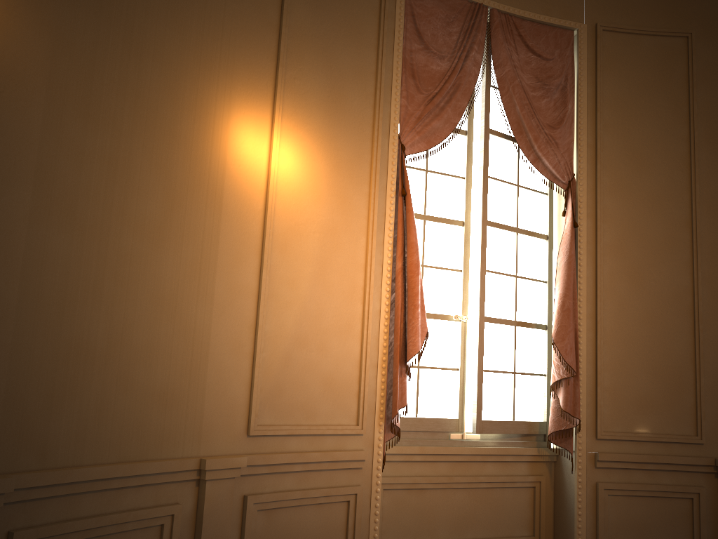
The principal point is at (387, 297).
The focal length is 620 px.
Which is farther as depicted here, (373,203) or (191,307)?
(373,203)

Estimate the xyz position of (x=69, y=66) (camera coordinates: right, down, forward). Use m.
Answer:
(-1.13, -0.82, 2.20)

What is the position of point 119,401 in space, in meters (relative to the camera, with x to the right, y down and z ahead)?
(-1.02, 0.39, 2.36)

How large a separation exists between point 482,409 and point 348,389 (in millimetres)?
988

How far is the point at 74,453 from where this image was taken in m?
2.19

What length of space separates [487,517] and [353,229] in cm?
198

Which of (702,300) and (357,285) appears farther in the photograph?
(702,300)

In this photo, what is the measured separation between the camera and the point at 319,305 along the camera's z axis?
10.5 ft

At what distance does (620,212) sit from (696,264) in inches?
23.6

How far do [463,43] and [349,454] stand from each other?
2602 mm

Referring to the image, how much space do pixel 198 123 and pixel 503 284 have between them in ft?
7.06

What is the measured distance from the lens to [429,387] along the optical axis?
12.5 feet

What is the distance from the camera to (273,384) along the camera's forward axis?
2.98m

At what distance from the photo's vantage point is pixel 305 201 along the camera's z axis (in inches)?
126

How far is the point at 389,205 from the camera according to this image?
3.55 metres

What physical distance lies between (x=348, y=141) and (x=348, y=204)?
1.16 ft

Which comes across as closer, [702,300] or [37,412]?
[37,412]

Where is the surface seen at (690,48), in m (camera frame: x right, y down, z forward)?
(2.10, -1.73, 4.31)

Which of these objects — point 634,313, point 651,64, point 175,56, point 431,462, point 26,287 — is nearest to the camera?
point 26,287

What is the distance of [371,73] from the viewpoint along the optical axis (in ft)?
11.7

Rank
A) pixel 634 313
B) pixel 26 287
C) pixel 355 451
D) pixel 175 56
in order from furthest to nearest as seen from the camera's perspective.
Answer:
pixel 634 313
pixel 355 451
pixel 175 56
pixel 26 287

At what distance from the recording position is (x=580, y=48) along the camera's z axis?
4.26 m

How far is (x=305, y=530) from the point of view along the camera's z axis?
304cm
